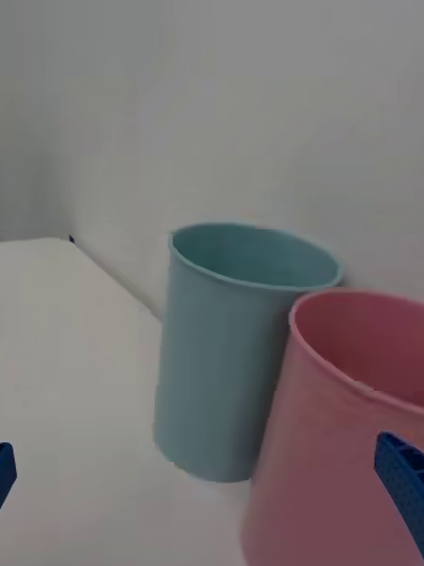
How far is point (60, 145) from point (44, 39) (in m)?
0.214

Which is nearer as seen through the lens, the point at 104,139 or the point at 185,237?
the point at 185,237

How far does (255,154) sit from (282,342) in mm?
248

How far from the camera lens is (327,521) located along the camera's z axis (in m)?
0.317

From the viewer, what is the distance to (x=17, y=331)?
0.670 metres

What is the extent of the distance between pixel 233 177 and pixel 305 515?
38.9 cm

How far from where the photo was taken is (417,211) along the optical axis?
0.411 m

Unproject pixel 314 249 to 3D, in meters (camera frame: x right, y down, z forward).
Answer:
(0.103, -0.033, 0.495)

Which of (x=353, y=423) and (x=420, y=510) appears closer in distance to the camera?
(x=420, y=510)

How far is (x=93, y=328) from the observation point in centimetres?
71.0

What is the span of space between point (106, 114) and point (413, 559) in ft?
2.502

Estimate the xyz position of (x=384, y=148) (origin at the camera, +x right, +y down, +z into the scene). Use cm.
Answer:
(14.9, -11.6, 43.0)

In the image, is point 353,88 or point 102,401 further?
point 102,401

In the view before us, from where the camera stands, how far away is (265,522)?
0.374 m

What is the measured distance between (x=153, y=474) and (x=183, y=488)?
0.109 ft

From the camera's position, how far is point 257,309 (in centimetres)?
38.2

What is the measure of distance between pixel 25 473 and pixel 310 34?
502mm

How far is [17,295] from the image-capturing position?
0.767 metres

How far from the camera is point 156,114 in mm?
704

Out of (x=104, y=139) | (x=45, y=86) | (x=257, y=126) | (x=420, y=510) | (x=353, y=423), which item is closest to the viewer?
(x=420, y=510)

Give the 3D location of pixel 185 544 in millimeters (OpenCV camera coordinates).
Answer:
(-23, 228, 403)

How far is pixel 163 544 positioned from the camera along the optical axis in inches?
15.71

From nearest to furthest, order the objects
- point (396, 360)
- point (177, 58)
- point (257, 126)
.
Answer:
point (396, 360) → point (257, 126) → point (177, 58)
